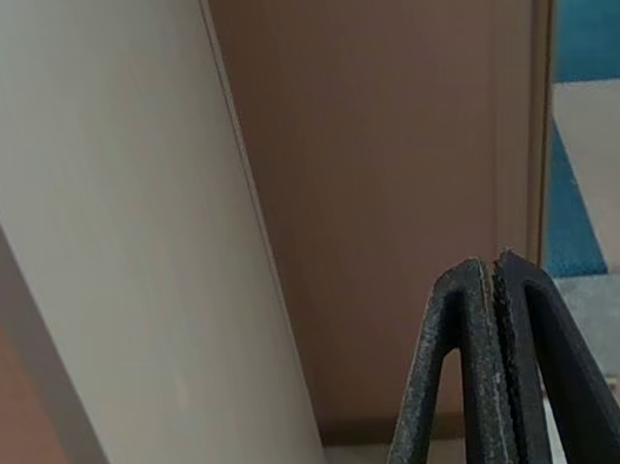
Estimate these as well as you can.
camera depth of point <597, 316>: 120 centimeters
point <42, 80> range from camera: 37 centimeters
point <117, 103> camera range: 46 centimeters
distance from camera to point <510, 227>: 82 centimeters
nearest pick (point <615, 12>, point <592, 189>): point <592, 189>
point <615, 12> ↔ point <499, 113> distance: 126 centimeters
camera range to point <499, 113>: 76 centimeters
